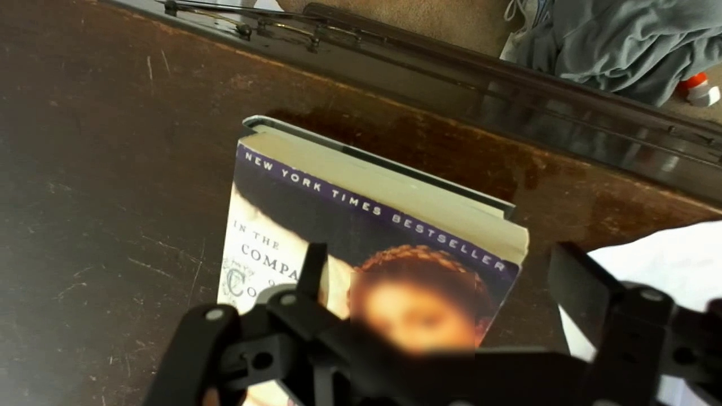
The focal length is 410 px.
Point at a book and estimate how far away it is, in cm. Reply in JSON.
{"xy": [422, 237], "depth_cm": 16.8}
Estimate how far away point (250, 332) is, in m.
0.111
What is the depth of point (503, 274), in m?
0.159
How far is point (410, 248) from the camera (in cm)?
17.2
